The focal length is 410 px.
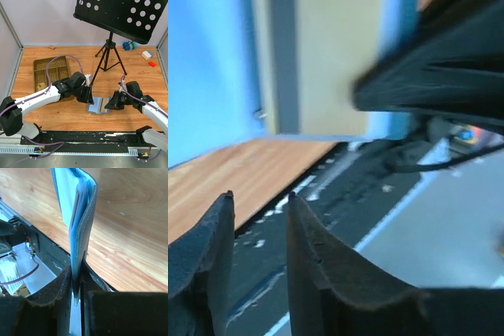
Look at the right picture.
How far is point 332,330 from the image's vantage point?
6.4 centimetres

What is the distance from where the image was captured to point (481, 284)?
744mm

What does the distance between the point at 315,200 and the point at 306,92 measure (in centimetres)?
17.6

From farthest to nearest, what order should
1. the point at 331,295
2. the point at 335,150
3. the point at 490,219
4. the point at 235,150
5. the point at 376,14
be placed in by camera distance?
the point at 490,219
the point at 335,150
the point at 235,150
the point at 376,14
the point at 331,295

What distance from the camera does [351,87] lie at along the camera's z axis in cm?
20.1

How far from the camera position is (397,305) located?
0.042 m

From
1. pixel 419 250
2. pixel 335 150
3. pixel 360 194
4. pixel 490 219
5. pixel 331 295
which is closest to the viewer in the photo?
pixel 331 295

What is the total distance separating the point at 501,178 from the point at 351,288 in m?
0.603

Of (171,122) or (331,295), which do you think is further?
(171,122)

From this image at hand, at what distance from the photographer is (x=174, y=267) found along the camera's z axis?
77mm

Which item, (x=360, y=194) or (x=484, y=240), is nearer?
(x=360, y=194)

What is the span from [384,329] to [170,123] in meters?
0.162

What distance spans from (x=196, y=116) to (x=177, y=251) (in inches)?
4.56

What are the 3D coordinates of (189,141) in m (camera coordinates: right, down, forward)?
(-0.073, -0.013, 0.194)

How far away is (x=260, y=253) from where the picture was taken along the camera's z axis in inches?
13.51

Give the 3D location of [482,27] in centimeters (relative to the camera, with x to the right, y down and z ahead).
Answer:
(5.8, -5.7, 17.4)

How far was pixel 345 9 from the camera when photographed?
0.176m

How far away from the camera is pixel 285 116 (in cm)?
21.1

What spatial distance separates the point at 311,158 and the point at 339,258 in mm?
255

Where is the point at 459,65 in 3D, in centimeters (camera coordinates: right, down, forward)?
(5.2, -4.4, 18.4)

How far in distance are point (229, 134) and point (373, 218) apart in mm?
254

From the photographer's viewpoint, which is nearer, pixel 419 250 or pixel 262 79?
pixel 262 79

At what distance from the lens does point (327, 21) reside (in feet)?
0.591
